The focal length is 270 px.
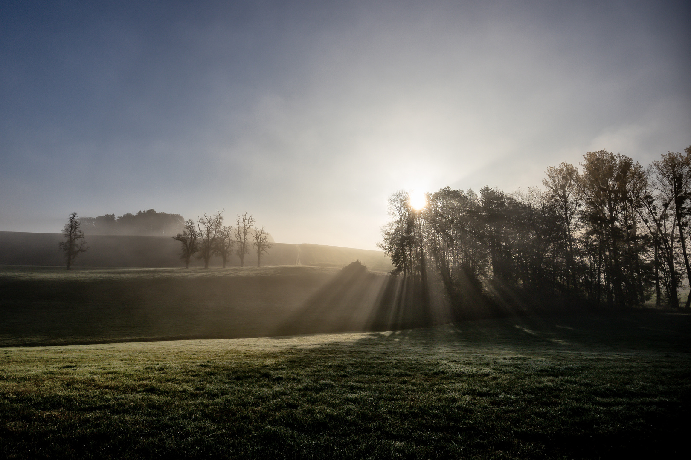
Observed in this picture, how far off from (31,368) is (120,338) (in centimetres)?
1766

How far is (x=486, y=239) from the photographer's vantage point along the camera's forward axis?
165 ft

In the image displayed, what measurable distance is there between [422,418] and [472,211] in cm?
4783

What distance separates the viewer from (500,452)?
5.92 meters

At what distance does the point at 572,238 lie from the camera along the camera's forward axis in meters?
45.5

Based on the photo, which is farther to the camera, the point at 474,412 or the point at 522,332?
the point at 522,332

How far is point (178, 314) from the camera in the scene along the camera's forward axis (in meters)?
37.6

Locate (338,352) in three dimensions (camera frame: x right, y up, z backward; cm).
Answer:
(-46, -807, -1786)

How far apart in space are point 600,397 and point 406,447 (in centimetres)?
731

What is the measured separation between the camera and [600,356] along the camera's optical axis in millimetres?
15875

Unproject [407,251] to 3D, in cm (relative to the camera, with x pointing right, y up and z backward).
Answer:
(1189, -424, -5253)

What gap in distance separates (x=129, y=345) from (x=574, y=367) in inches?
1213

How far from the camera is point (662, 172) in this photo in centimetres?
4184

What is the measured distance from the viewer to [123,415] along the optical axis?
7.40 meters

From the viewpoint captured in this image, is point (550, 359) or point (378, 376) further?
point (550, 359)

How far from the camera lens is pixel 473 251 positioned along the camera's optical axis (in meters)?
49.9

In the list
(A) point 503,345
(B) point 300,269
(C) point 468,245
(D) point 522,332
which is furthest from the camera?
(B) point 300,269

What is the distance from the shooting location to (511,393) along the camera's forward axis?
931cm

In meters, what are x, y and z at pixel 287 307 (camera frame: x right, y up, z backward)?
(-9.61, -12.78, -44.94)

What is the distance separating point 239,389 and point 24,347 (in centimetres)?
2611

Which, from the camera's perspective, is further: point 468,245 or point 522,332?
point 468,245

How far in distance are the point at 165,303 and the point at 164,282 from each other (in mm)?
11152

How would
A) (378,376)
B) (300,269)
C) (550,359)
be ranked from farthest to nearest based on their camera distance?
(300,269) → (550,359) → (378,376)
